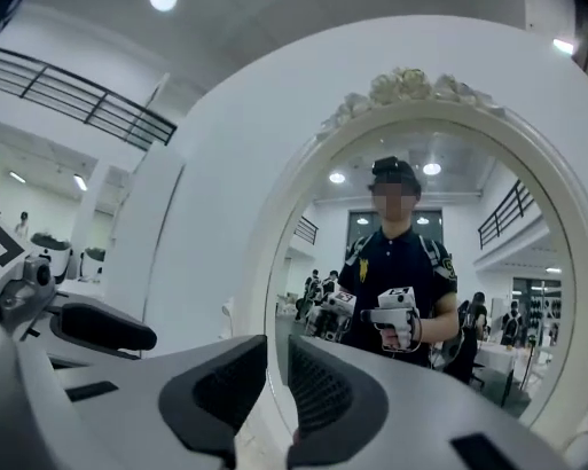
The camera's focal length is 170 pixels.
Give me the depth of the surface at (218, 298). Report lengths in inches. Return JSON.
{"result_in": 15.5}
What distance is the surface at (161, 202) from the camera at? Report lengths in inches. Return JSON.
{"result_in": 36.9}
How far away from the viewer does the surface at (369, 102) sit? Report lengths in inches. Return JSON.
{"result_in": 9.7}
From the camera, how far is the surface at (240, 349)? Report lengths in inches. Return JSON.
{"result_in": 2.9}
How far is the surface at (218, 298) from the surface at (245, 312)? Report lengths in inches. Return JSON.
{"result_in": 6.8}
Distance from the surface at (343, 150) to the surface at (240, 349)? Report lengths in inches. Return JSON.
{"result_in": 12.5}
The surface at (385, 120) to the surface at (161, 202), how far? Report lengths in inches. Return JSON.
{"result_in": 48.2}
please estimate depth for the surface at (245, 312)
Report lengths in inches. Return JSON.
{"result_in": 10.4}
